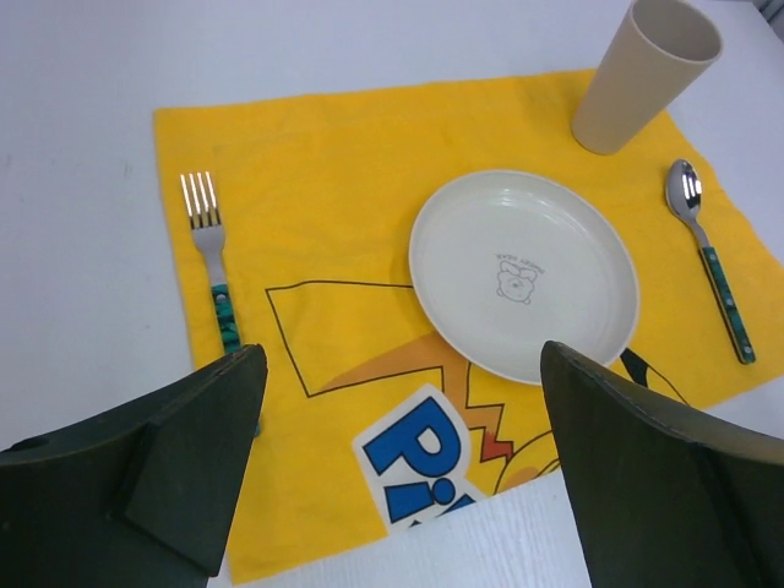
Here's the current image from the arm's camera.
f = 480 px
How far is the fingertip position from the placemat @ (390, 434), in centimetres?

around 20.8 cm

Compared with the jaws, is the cutlery handle @ (725, 299) on the left or the right?

right

To center the gripper on the plate @ (518, 266), go left or right?

right

how far till the fingertips are even with the cutlery handle @ (725, 299)
I need it in centimetres.

around 20.2 cm

What's the approach distance from the fingertips to the plate @ (518, 266), in centimetres?

around 20.8 cm

